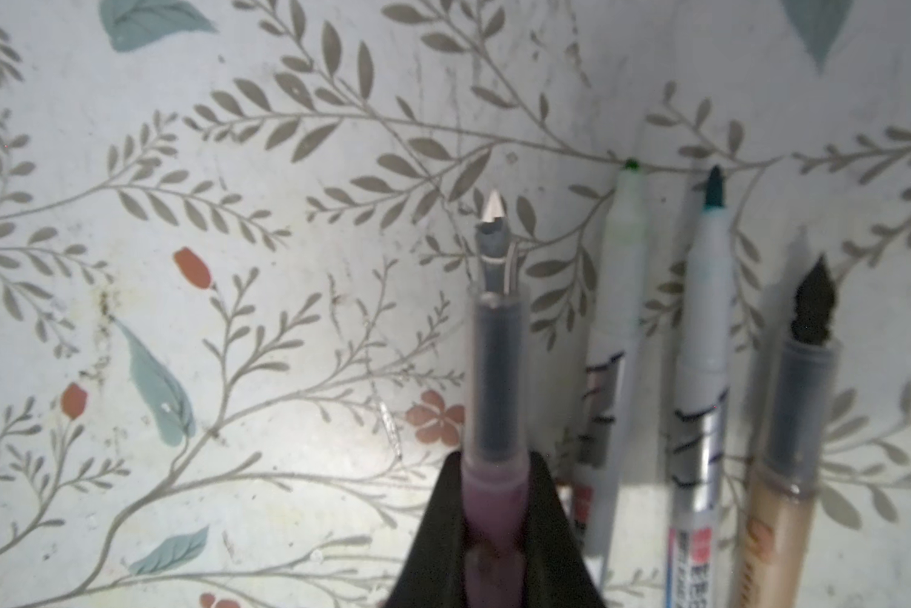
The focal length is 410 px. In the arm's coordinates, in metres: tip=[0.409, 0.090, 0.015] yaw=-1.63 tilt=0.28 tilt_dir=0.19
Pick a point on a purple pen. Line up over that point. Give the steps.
Purple pen: pixel (483, 508)
Spot straight below the gripper: (492, 476)
Offset right in the picture ≈ -0.001 m
Offset up in the picture ≈ 0.012 m, ignoring height (the point only appears below the landing spot because of the viewpoint)
Picture right, in the arm's axes = (cos(yaw), sin(yaw)) = (cos(-1.63), sin(-1.63)) = (-0.059, -0.998)
Picture up, in the arm's axes = (-sin(yaw), cos(yaw)) = (0.998, -0.059)
Move = offset right · picture right + offset up · picture up = -0.001 · (-0.059, -0.998) + 0.012 · (0.998, -0.059) = (0.012, 0.000) m
New position = tip + move = (0.409, 0.090) + (0.012, 0.000) = (0.421, 0.090) m
Distance to move = √(0.012² + 0.000²) = 0.012 m
Lined up already (within 0.02 m)? 0.012 < 0.02, so yes
